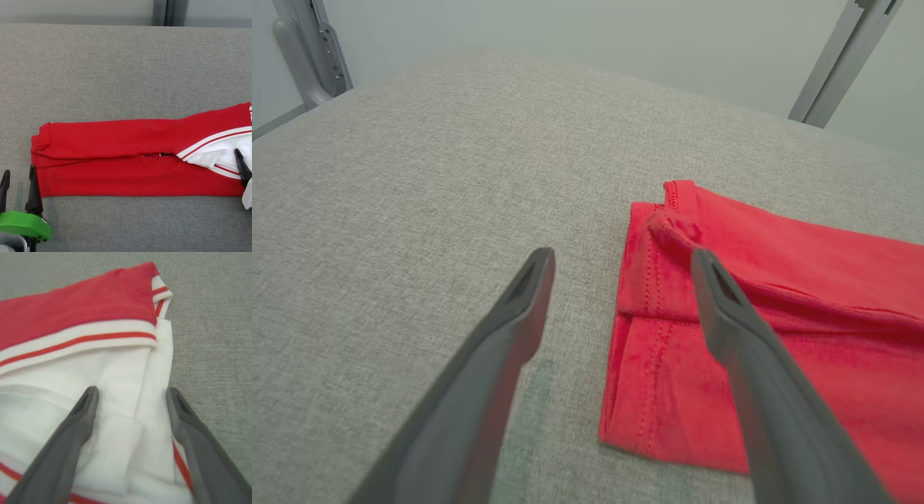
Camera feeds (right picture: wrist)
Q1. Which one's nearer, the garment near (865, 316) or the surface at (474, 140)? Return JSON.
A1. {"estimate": "garment near (865, 316)"}

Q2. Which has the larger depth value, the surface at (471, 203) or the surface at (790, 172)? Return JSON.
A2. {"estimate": "surface at (790, 172)"}

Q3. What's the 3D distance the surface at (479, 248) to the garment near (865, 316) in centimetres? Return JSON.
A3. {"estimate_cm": 19}

